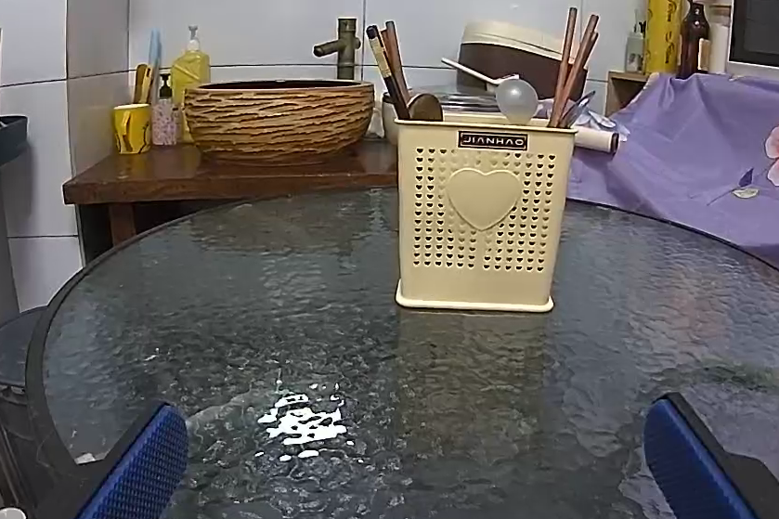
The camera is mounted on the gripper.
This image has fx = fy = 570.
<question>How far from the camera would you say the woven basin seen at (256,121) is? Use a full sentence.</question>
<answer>The distance from the camera to the woven basin seen at (256,121) is 95.8 centimeters.</answer>
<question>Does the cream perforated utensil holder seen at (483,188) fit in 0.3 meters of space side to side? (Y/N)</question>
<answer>Y</answer>
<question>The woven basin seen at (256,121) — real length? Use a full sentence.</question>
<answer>From one end to the other, the woven basin seen at (256,121) is roughly 35.4 centimeters.</answer>
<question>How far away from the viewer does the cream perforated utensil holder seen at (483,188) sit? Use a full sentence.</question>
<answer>In this image, the depth of the cream perforated utensil holder seen at (483,188) is roughly 44.4 centimeters.</answer>
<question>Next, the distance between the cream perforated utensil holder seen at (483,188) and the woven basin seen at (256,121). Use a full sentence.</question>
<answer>The woven basin seen at (256,121) lies at a distance from the cream perforated utensil holder seen at (483,188) of about 63.4 centimeters.</answer>
